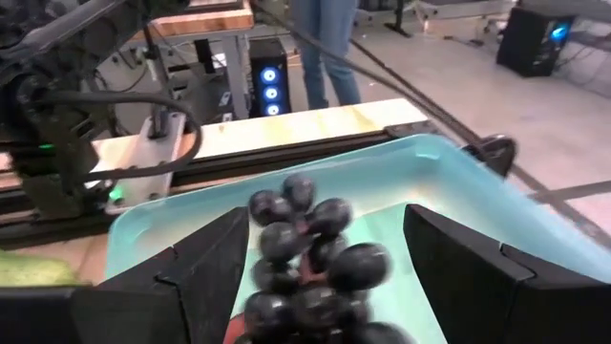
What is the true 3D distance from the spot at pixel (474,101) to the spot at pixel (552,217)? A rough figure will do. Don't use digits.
Eight feet.
